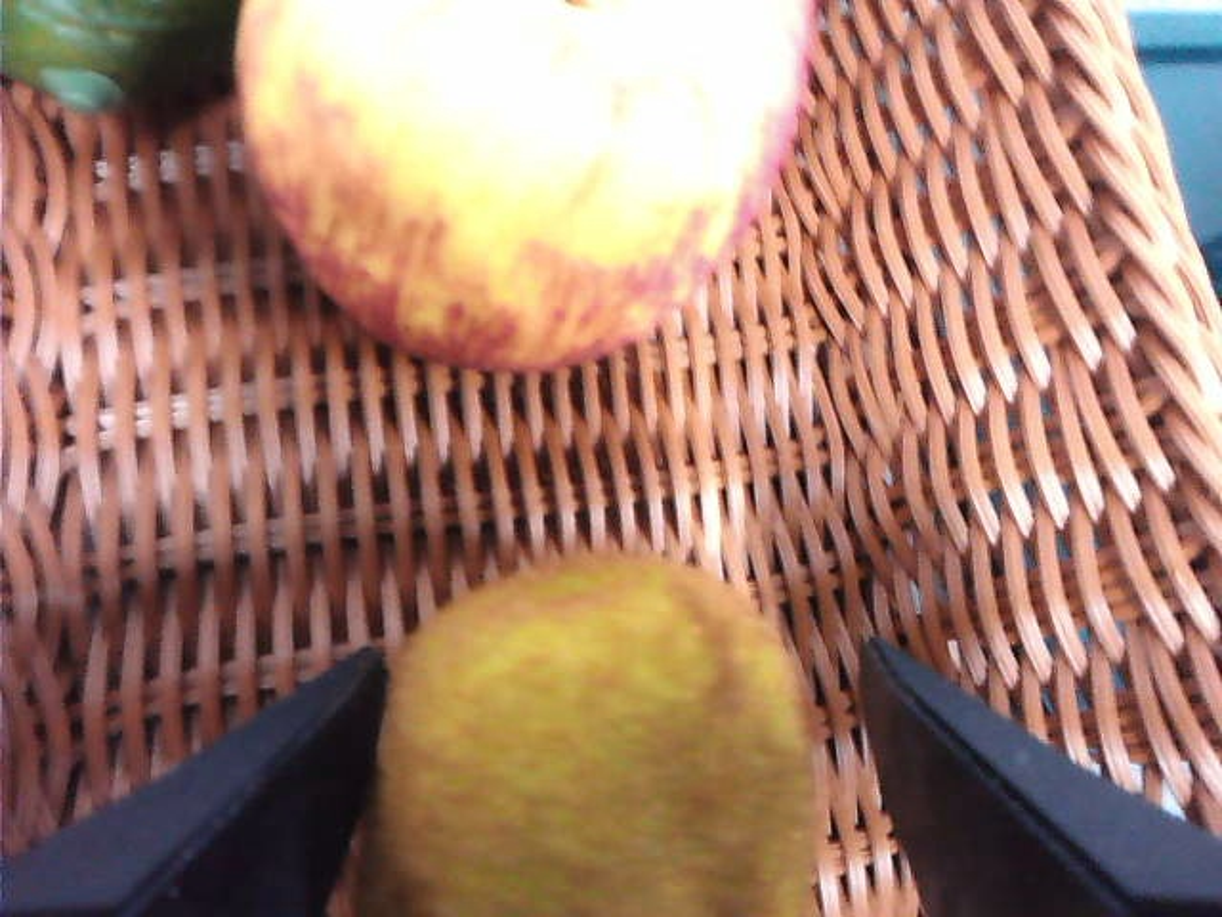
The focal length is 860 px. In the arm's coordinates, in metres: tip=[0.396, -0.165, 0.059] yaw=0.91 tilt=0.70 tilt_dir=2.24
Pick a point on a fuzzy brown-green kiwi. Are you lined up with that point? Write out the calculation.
Fuzzy brown-green kiwi: at (594, 747)
Spot straight below the gripper: (632, 668)
Offset right in the picture ≈ -0.011 m
Offset up in the picture ≈ -0.011 m
Picture right, in the arm's axes = (cos(yaw), sin(yaw)) = (cos(0.91), sin(0.91)) = (0.614, 0.790)
Picture up, in the arm's axes = (-sin(yaw), cos(yaw)) = (-0.790, 0.614)
Move = offset right × picture right + offset up × picture up = -0.011 × (0.614, 0.790) + (-0.011) × (-0.790, 0.614) = (0.002, -0.015) m
New position = tip + move = (0.396, -0.165) + (0.002, -0.015) = (0.398, -0.180) m
Distance to move = √(0.002² + (-0.015)²) = 0.015 m
Lined up (within 0.02 m)? 0.015 < 0.02, so yes
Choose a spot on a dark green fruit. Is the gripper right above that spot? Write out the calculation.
Dark green fruit: at (96, 39)
Spot straight below the gripper: (632, 668)
Offset right in the picture ≈ -0.077 m
Offset up in the picture ≈ 0.081 m
Picture right, in the arm's axes = (cos(yaw), sin(yaw)) = (cos(0.91), sin(0.91)) = (0.614, 0.790)
Picture up, in the arm's axes = (-sin(yaw), cos(yaw)) = (-0.790, 0.614)
Move = offset right × picture right + offset up × picture up = -0.077 × (0.614, 0.790) + 0.081 × (-0.790, 0.614) = (-0.111, -0.011) m
New position = tip + move = (0.396, -0.165) + (-0.111, -0.011) = (0.285, -0.176) m
Distance to move = √((-0.111)² + (-0.011)²) = 0.112 m
Lined up (within 0.02 m)? 0.112 ≥ 0.02, so no
